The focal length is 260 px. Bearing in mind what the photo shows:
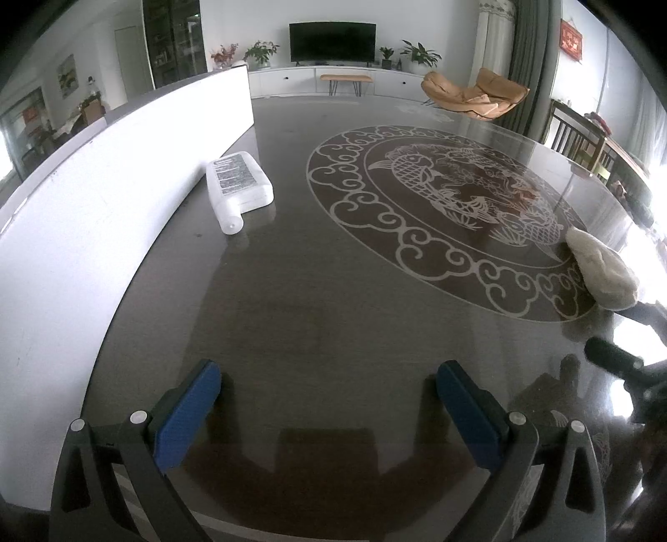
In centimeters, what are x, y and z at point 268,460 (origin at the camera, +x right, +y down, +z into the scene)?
(-2.6, 7.5, 9.4)

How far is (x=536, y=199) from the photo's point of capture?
22.3cm

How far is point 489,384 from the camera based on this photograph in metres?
0.111

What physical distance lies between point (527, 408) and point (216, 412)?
0.542 ft

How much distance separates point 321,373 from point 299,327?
2.8cm

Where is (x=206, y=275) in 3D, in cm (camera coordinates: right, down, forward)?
(-7.8, -1.0, 15.4)

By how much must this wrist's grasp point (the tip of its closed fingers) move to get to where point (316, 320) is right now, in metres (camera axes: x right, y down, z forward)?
(-0.006, -0.019, 0.005)

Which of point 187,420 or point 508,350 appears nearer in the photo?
point 187,420

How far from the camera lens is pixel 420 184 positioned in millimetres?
217

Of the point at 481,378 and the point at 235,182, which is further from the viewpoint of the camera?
the point at 235,182

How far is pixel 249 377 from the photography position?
0.386ft

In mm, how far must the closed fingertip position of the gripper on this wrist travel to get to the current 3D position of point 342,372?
14

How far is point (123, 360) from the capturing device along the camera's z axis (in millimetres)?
117

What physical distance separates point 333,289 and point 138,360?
0.415ft

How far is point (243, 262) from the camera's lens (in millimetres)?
161

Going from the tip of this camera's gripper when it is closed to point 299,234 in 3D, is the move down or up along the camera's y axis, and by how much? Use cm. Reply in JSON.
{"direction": "up", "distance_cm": 7.3}

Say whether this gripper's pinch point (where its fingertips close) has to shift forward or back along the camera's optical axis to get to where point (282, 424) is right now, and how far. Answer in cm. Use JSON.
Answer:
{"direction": "back", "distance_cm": 2.6}

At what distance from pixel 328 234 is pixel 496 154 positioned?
1.096 feet

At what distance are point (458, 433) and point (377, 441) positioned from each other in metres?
0.040

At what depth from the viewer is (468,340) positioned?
0.127 meters

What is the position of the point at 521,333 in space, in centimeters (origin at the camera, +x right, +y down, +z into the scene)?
(12.2, 2.7, 12.7)

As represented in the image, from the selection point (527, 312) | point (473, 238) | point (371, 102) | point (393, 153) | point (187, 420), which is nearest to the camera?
point (187, 420)

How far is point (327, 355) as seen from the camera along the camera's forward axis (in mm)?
125

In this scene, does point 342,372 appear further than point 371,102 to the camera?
No

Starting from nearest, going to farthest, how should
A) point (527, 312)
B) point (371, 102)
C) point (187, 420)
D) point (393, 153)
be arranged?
point (187, 420)
point (527, 312)
point (393, 153)
point (371, 102)

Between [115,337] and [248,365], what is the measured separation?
10.1cm

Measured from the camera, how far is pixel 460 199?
0.207 m
